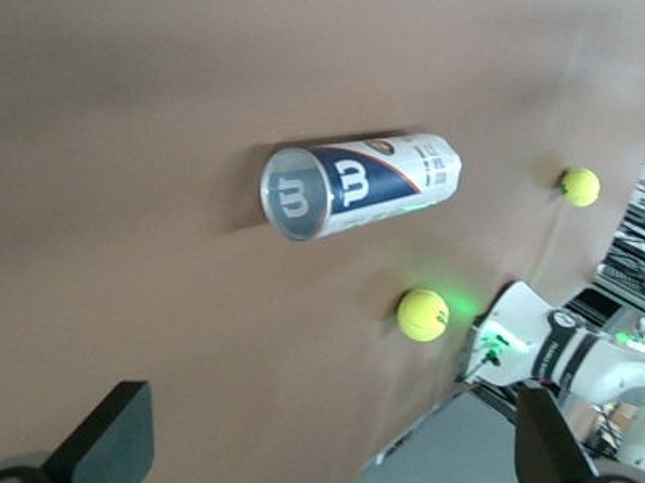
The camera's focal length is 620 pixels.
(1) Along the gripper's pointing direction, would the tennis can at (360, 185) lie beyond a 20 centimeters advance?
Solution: yes
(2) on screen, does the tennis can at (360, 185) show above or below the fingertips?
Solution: above
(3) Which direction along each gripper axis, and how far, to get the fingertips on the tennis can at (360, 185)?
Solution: 0.2 centimeters to the left / 3.4 centimeters up / 35.3 centimeters forward
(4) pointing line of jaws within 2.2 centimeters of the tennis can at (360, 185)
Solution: no
